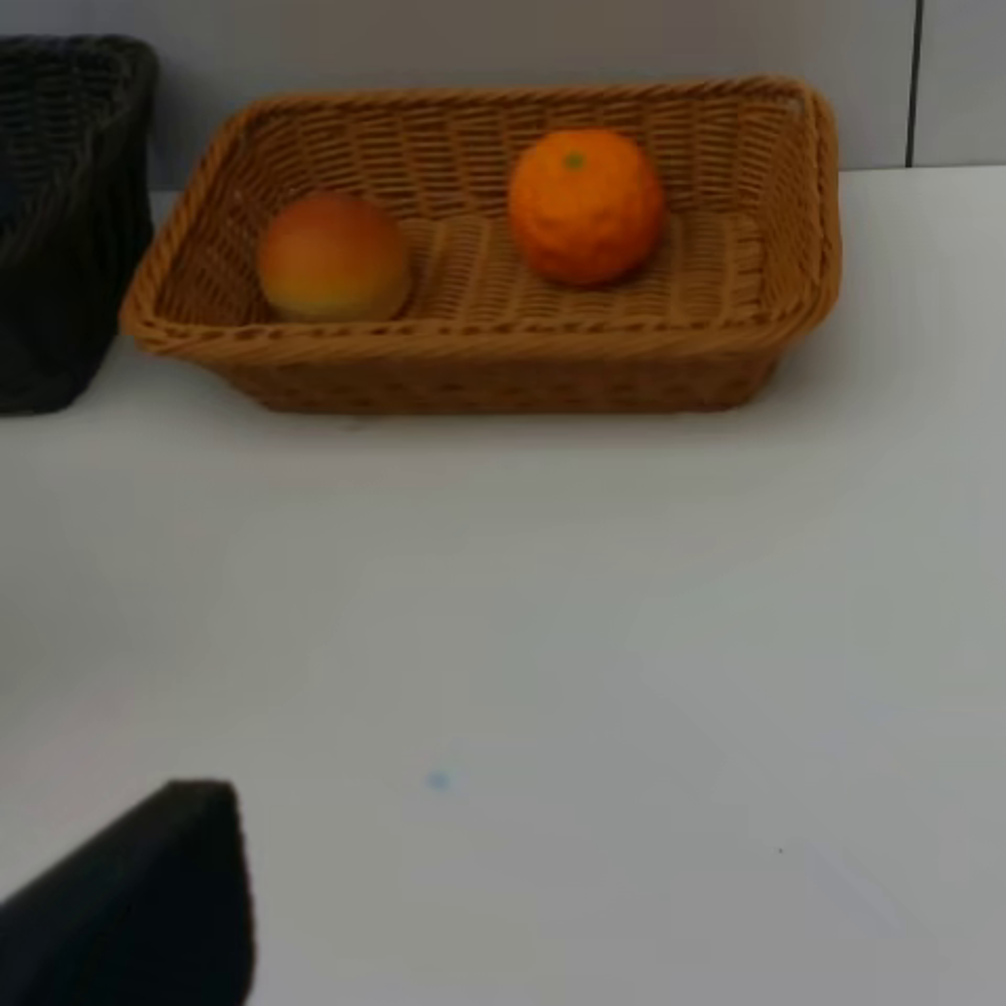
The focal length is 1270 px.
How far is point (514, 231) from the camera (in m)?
0.585
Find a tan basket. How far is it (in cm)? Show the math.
Location: (692, 334)
Edge pixels: (141, 265), (838, 240)
Size in the image = √((838 - 141)² + (265 - 240)²) = 697 px
Real size ≈ 28.7 cm
Distance = focal length × real size / size in the image = 1270 × 28.7 / 697 = 52.3 cm
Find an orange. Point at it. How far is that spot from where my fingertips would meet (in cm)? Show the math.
Where the fingertips would meet: at (701, 823), depth ≈ 12.0 cm
Orange: at (583, 198), depth ≈ 56.0 cm
Ahead = object depth - fingertip depth = 56.0 - 12.0 = 44.0 cm
Right of the fingertips ≈ -4.2 cm
Down from the fingertips ≈ -16.5 cm
Total distance = √(ahead² + right² + down²) = √(44.0² + (-4.2)² + (-16.5)²) = 47.2 cm
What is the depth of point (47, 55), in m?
0.593
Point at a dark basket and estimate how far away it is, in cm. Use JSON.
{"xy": [76, 95], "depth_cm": 60.2}
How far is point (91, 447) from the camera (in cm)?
56.2
